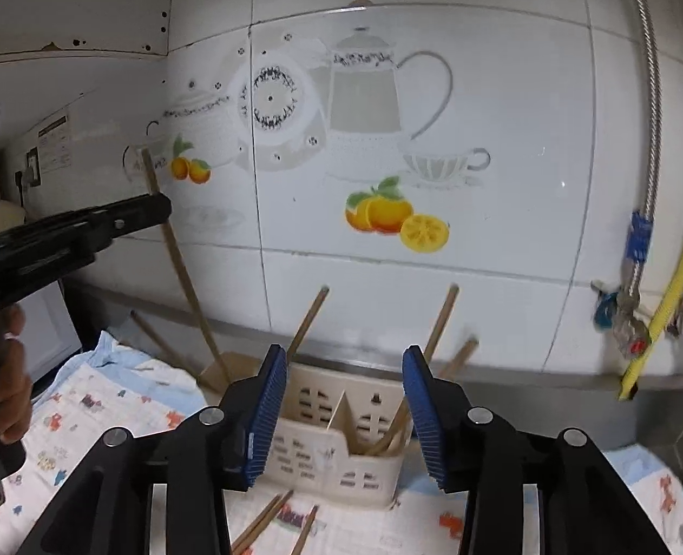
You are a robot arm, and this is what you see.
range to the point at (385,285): 34 centimetres
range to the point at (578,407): 29 centimetres
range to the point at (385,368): 35 centimetres
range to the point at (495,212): 27 centimetres
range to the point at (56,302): 45 centimetres
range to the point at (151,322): 45 centimetres
